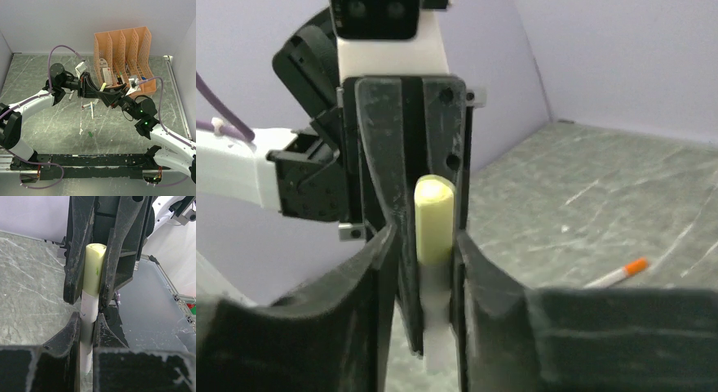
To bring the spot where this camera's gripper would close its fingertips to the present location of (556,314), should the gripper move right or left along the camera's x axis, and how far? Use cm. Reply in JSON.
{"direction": "right", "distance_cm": 2.4}

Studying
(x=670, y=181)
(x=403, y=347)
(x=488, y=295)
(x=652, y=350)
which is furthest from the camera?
(x=670, y=181)

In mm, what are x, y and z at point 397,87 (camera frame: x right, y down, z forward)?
(-29, -52, 167)

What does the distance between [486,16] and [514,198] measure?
0.425 m

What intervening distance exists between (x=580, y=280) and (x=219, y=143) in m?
0.447

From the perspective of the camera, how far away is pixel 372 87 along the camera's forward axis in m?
0.165

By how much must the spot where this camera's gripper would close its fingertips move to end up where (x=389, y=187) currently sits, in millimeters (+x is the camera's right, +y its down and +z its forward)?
(-18, -22, 17)

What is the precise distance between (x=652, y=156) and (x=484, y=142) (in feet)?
1.246

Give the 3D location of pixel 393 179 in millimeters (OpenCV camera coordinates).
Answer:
(-30, -8, 166)

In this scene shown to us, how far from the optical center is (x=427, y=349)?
0.145 meters

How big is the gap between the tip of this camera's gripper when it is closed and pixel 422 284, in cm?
1.9

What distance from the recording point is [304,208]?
278 mm

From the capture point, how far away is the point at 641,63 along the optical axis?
0.630 meters

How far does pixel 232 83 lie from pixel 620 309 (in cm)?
72.8

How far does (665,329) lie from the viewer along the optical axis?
3.3 centimetres

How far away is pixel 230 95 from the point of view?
0.600 metres

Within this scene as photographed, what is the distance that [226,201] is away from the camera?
0.646m

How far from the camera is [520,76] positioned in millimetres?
890

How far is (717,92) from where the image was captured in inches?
21.90

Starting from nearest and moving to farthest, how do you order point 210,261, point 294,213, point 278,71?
point 278,71 → point 294,213 → point 210,261

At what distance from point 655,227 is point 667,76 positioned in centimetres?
27.3

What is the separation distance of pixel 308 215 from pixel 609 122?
0.684 meters

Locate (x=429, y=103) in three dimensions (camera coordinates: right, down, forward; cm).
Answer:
(-1.3, -4.5, 17.2)

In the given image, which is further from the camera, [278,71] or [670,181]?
[670,181]

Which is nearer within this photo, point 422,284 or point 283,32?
point 422,284

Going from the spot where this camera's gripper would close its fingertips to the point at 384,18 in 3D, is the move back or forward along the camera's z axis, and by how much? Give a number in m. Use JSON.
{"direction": "forward", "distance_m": 0.020}

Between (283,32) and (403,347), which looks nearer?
(403,347)
